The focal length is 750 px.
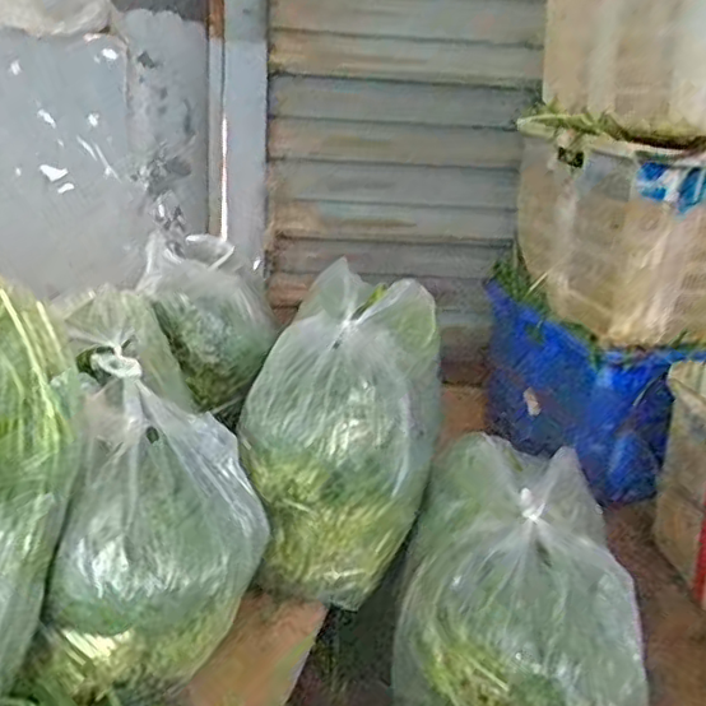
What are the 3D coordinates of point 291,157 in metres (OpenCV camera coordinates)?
(-0.139, -0.439, 1.692)

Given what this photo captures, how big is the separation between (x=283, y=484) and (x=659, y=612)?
0.697 metres

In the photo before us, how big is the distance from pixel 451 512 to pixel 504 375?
55.9 cm

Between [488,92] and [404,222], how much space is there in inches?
13.48

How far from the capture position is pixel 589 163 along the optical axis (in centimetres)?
124.4

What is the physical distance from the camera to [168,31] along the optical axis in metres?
1.465

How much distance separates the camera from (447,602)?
31.33 inches

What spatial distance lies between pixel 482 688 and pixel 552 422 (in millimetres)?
795

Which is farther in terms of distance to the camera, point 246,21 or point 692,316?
point 246,21

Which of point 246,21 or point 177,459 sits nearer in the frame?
point 177,459

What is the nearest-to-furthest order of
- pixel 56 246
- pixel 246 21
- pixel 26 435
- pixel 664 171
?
pixel 26 435 < pixel 664 171 < pixel 246 21 < pixel 56 246

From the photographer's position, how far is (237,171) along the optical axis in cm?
165.5

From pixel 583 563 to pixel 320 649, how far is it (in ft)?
1.232

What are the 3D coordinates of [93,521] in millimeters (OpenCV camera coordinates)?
(-260, 169, 756)

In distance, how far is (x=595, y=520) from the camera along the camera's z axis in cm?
105.5

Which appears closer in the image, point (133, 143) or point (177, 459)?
point (177, 459)

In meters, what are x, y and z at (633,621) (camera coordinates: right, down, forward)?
(0.297, 0.283, 0.795)

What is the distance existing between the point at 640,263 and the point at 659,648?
60.3 cm

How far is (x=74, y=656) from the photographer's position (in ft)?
2.479

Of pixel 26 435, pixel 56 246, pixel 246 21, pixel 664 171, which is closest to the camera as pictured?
pixel 26 435

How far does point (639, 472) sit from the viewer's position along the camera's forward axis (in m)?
1.385

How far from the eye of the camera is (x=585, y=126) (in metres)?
1.216

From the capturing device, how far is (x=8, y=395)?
2.414 ft
